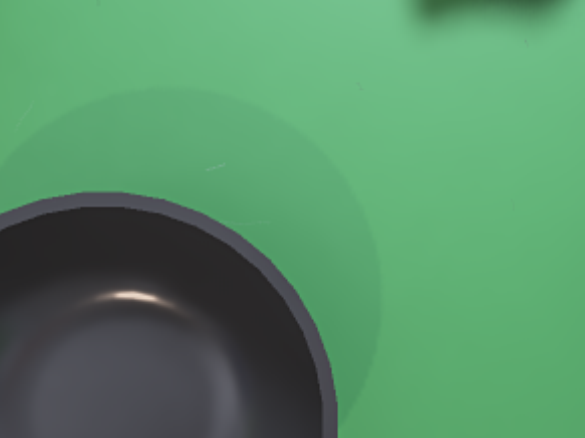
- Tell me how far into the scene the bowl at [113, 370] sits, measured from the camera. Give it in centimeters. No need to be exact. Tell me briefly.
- Maybe 22 centimeters.
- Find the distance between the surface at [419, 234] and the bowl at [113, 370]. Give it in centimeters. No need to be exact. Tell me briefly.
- About 8 centimeters apart.
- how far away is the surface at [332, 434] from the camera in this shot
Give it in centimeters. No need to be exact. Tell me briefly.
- Approximately 20 centimeters.
